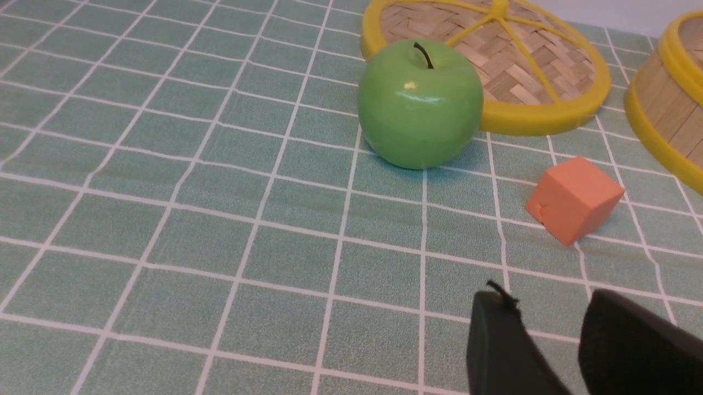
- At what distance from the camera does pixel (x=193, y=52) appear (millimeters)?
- 391 millimeters or so.
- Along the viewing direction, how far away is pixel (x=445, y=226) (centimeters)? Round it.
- Estimated at 30 centimeters.
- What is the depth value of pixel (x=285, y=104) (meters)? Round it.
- About 0.36 meters.
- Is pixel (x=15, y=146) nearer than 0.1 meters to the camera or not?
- Nope.
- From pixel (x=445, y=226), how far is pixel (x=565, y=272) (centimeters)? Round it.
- It comes to 7 centimeters.
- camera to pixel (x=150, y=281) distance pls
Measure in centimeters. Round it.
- That's 24 centimeters.
